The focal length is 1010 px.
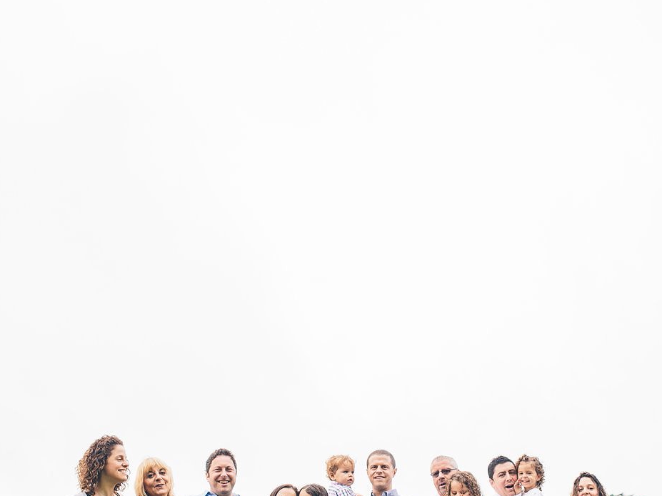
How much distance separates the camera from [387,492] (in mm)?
9668

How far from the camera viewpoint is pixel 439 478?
32.1 feet

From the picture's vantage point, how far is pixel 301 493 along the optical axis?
9.14m

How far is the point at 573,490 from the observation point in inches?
386

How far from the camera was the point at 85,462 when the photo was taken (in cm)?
840

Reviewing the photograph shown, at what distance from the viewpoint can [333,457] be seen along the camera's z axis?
32.0 ft

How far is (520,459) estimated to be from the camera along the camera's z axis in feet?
33.1
